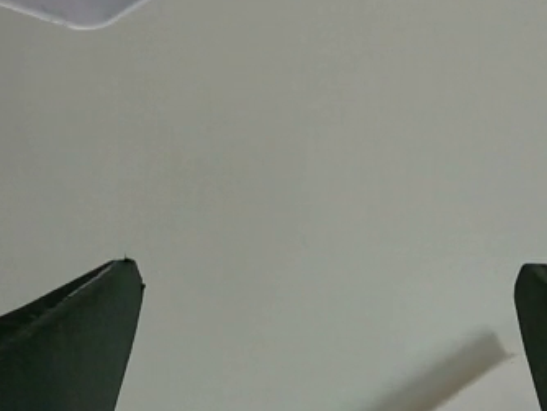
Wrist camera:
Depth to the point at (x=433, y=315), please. ~44.1 centimeters
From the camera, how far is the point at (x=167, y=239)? ~42.1 centimeters
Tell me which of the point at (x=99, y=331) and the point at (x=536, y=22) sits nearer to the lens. the point at (x=99, y=331)
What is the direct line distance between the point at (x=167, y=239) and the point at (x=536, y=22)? ~28.3 centimeters
